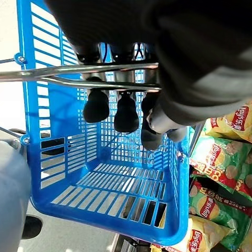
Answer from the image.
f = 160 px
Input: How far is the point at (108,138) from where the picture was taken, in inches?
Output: Approximately 19.5 inches.
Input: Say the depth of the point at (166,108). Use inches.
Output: Approximately 3.3 inches.
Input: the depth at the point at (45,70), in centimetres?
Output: Approximately 11.7 centimetres.
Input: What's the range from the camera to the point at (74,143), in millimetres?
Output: Approximately 375 millimetres.
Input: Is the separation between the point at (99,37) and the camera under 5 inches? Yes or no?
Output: Yes.
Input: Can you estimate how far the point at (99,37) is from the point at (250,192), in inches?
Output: Approximately 27.4 inches.
